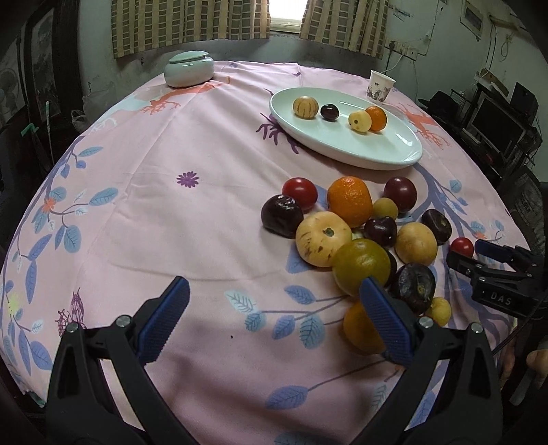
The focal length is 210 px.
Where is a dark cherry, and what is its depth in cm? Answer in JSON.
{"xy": [282, 215], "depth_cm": 16.5}
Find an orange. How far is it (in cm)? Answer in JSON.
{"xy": [349, 198], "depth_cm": 16.8}
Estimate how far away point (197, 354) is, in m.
0.111
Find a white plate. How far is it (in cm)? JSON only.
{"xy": [390, 149], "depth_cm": 29.0}
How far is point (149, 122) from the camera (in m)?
0.295
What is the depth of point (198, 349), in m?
0.113
